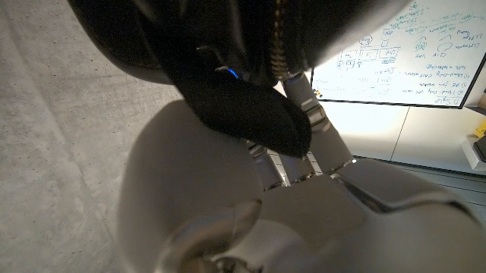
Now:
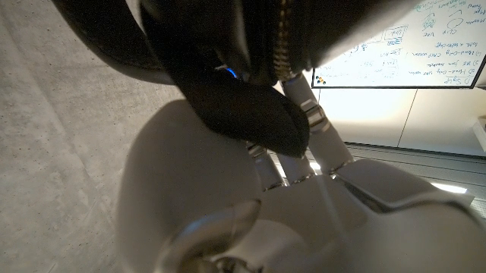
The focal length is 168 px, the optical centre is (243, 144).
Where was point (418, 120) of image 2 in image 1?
[410, 136]
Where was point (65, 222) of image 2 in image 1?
[60, 230]
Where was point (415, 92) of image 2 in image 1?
[408, 109]
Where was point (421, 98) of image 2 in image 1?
[413, 116]
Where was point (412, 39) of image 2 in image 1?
[405, 60]
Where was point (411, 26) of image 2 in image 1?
[403, 48]
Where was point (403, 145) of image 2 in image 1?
[396, 159]
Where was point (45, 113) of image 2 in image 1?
[46, 122]
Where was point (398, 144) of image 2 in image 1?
[391, 158]
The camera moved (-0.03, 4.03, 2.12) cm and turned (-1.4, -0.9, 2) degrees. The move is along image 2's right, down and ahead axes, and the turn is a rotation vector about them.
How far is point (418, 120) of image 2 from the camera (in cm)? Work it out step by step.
Same point in image 1: (410, 136)
Lens distortion: small
Without the rotation = (410, 136) rotated by (1.4, 0.9, -2) degrees = (415, 126)
Parallax in y = 126 - 120 = 6 px, too small to triangulate
Depth by eye ~ 175.2 cm
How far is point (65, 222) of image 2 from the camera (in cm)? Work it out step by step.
Same point in image 1: (60, 230)
Lens distortion: small, but non-square pixels can throw off triangulation
Depth by eye ~ 71.0 cm
